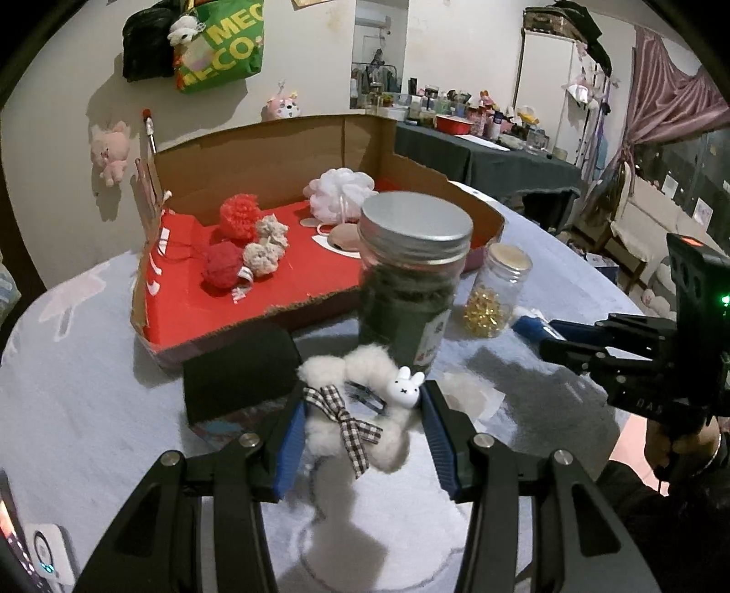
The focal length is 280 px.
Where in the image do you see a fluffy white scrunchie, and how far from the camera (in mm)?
(361, 434), 101 mm

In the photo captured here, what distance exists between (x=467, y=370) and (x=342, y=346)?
4.07 inches

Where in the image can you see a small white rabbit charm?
(405, 386)

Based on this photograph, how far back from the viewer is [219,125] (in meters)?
0.840

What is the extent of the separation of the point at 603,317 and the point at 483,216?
213mm

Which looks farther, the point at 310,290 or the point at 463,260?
the point at 310,290

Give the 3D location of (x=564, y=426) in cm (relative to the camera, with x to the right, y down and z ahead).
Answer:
(16.4, 9.1, 17.5)

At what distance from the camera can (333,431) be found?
103mm

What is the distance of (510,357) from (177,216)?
0.438 m

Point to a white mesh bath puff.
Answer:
(340,192)

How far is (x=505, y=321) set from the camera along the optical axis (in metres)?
0.231

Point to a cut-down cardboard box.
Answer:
(274, 155)

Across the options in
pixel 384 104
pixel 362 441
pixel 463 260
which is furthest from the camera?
pixel 384 104

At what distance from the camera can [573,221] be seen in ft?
6.702

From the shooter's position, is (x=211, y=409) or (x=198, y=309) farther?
(x=198, y=309)

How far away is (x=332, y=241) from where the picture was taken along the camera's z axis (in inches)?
12.46

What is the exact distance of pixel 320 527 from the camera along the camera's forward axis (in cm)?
13.0

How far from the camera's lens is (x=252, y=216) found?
0.304 meters

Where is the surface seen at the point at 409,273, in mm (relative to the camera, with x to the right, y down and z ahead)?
(20, -19, 126)

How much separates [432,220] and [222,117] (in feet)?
3.971

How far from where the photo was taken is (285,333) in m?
0.152
